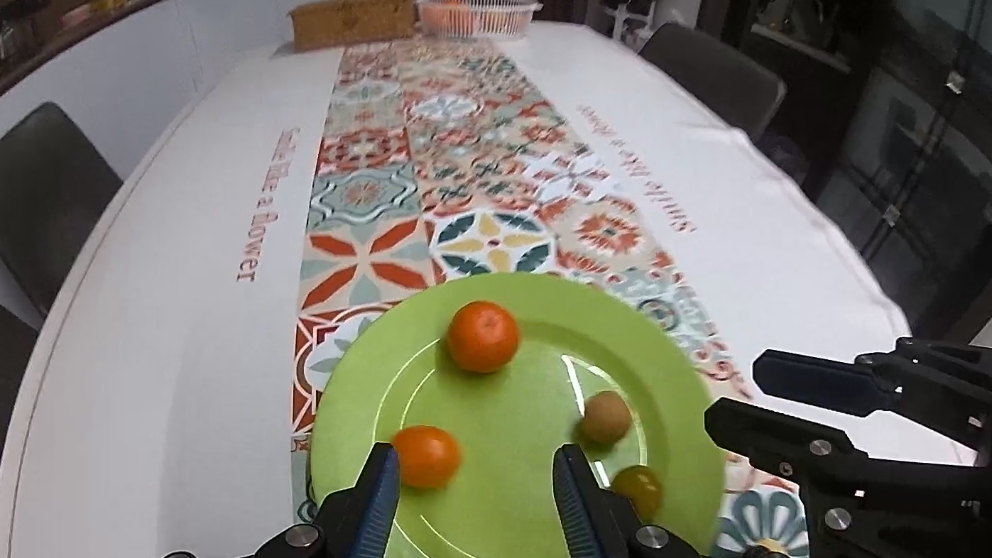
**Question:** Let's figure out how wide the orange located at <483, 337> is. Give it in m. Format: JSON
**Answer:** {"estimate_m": 0.039}

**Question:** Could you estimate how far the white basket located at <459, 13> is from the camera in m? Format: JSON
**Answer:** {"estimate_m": 0.706}

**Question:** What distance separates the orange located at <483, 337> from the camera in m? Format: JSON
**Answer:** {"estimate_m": 0.235}

